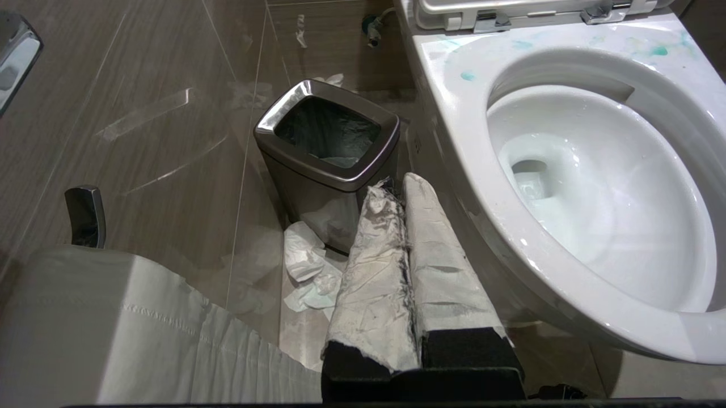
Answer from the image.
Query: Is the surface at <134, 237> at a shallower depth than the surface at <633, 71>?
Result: Yes
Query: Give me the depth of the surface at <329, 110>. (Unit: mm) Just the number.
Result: 699
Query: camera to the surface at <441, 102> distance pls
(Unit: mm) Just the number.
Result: 488
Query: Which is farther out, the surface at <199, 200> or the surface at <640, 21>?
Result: surface at <640, 21>
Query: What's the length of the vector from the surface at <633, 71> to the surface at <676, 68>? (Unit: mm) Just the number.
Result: 49
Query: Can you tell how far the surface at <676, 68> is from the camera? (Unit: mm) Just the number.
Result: 488
